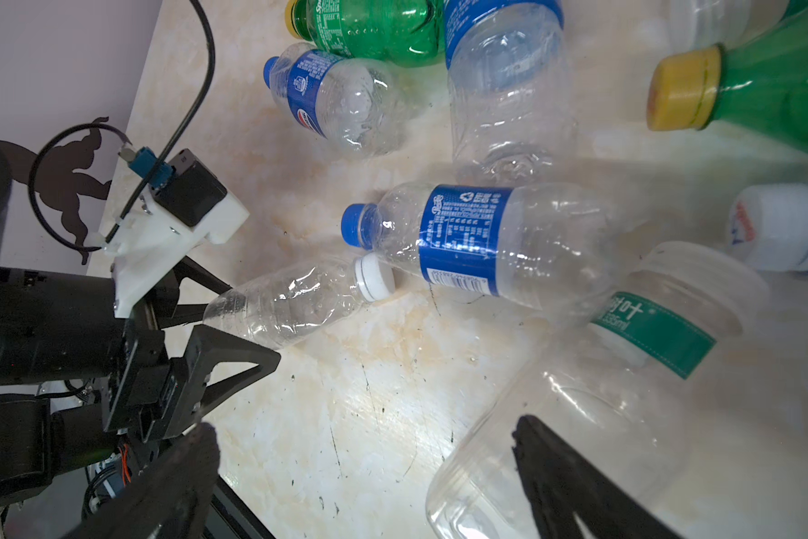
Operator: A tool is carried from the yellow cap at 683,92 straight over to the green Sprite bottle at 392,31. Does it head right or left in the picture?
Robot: Left.
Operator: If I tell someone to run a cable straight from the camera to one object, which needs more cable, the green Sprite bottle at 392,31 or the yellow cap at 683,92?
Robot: The green Sprite bottle.
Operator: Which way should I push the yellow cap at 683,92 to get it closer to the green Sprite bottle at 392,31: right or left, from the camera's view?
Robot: Left.
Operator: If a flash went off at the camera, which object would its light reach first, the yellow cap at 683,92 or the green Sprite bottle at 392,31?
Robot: The yellow cap.
